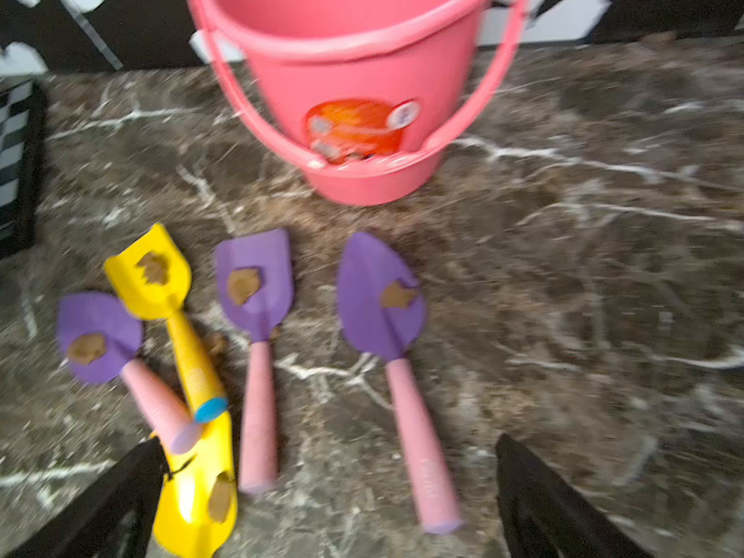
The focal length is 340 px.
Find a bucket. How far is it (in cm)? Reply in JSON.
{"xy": [345, 101], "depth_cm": 22.3}
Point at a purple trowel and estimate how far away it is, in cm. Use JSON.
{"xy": [253, 265], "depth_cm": 32.6}
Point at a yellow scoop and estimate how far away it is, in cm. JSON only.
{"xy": [148, 273], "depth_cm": 34.9}
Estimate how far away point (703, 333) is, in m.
0.252
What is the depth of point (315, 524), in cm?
24.6
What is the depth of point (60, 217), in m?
0.425
